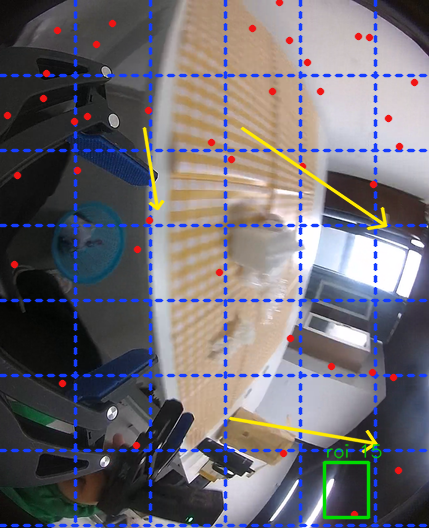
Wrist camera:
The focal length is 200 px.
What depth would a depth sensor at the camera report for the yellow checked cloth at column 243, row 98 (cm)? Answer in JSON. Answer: {"result_cm": 21.6}
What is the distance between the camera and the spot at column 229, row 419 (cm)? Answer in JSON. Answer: {"result_cm": 76.4}
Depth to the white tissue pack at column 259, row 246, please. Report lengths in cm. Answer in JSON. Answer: {"result_cm": 27.4}
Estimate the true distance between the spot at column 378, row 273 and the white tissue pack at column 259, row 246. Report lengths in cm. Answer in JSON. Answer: {"result_cm": 379.5}
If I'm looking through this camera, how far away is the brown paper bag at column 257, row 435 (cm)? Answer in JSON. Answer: {"result_cm": 65.8}
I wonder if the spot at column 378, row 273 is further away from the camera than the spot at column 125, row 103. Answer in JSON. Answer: {"result": true}
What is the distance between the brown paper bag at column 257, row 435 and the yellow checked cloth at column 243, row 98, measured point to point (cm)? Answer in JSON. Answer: {"result_cm": 111.2}
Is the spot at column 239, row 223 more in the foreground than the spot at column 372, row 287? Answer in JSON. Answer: {"result": true}
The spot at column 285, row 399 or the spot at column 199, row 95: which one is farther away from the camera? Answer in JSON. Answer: {"result": "spot at column 285, row 399"}
